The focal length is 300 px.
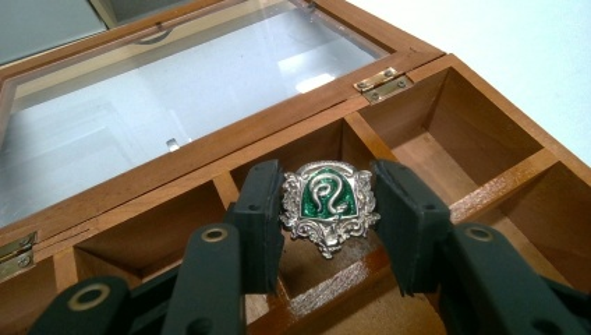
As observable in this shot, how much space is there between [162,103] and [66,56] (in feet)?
0.316

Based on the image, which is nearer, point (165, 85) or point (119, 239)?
point (119, 239)

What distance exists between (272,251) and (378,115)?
3.89 inches

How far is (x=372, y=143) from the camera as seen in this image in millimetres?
130

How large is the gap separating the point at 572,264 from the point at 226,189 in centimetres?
15.9

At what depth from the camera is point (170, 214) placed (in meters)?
0.127

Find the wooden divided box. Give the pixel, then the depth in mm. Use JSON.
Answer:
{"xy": [481, 203], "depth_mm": 113}

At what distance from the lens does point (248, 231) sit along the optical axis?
0.071 metres

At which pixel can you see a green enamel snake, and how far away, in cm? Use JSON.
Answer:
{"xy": [328, 204], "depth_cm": 8.6}

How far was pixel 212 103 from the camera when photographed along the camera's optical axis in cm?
20.8

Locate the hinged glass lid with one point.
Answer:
[173, 105]

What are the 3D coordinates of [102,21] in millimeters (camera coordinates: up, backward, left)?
(562, -1158, 742)

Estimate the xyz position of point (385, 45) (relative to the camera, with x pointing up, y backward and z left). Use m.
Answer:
(0.069, -0.170, -0.052)

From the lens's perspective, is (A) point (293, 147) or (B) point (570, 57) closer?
(A) point (293, 147)

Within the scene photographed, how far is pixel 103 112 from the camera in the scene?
210mm

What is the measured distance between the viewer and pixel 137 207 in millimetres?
119

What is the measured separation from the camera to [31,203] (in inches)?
6.78

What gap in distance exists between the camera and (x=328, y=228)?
8.2 cm

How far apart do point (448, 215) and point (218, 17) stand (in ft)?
0.813

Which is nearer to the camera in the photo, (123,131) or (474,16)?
(123,131)
